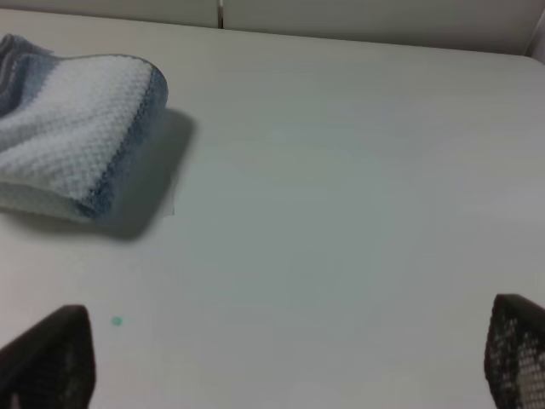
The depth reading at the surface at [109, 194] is 0.439 meters.
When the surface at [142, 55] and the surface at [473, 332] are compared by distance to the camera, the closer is the surface at [473, 332].
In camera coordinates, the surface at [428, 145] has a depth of 0.553 meters.
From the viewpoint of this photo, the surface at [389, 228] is 0.472 meters away.
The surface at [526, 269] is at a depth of 0.447 meters.
